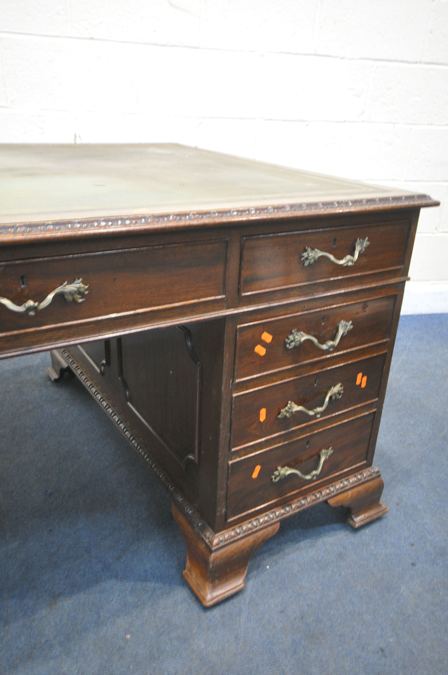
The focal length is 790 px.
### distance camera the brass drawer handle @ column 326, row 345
Its depth is about 65.8 in.

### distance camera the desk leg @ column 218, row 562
Its depth is about 66.6 in.

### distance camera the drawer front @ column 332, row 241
Its depth is about 62.9 in.

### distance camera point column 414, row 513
Its depth is about 79.2 in.

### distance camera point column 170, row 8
Its depth is about 96.3 in.

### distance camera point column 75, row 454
Its depth is about 85.4 in.

